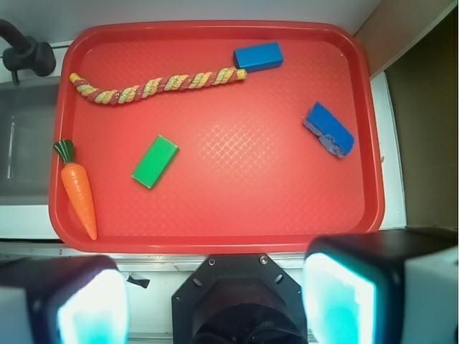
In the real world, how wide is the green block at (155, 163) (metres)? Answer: 0.030
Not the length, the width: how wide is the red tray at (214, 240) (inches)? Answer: 16.1
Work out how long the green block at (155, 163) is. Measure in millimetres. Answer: 62
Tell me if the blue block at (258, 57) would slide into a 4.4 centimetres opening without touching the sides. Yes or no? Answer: Yes.
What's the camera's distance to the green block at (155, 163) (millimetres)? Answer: 285
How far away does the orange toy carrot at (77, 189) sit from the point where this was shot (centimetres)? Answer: 27.2
